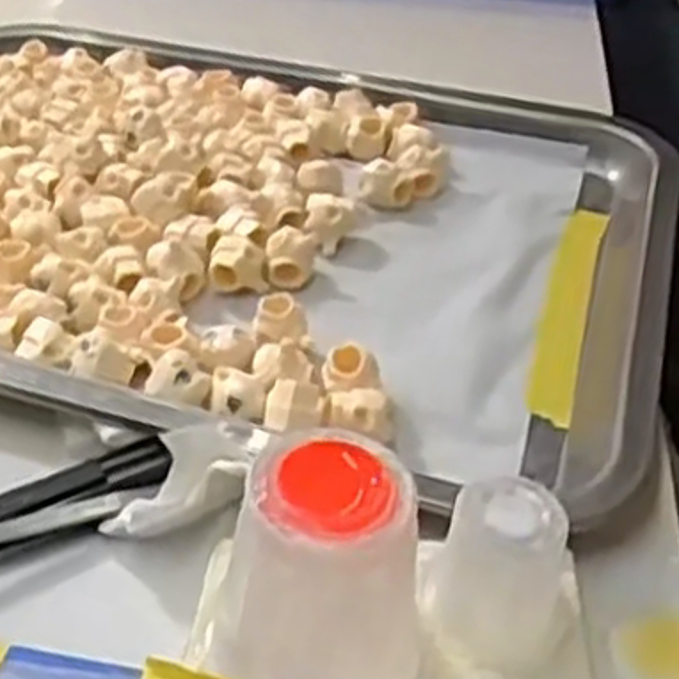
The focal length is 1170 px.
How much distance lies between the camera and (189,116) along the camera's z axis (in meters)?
0.511

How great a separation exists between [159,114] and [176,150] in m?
0.041

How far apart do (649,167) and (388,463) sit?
28.0 cm

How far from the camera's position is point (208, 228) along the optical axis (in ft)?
1.464

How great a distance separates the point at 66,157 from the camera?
47.7 centimetres

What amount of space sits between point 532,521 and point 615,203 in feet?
0.781

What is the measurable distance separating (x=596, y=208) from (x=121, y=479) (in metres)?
0.257

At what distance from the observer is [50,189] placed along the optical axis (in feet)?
1.533

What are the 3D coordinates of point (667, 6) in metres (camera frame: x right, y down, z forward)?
(0.284, -0.291, 1.039)

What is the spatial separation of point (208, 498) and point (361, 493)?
8.5cm

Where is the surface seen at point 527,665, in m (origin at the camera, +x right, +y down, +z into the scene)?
(0.047, 0.083, 0.317)

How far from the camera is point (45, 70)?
54.9 cm

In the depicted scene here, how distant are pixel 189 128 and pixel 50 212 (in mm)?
83

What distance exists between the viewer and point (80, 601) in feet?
1.090

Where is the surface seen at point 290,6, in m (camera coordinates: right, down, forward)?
(-0.029, -0.202, 0.695)

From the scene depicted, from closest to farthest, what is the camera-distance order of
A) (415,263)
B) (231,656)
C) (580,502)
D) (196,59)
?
(231,656)
(580,502)
(415,263)
(196,59)

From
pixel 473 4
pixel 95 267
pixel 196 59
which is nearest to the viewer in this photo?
pixel 95 267

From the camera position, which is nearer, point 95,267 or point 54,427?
point 54,427

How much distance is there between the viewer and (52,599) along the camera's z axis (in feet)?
1.088

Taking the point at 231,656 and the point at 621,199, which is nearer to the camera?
the point at 231,656

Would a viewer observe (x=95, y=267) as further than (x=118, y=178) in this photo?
No

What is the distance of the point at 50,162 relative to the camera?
1.573 ft

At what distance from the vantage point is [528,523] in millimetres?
312
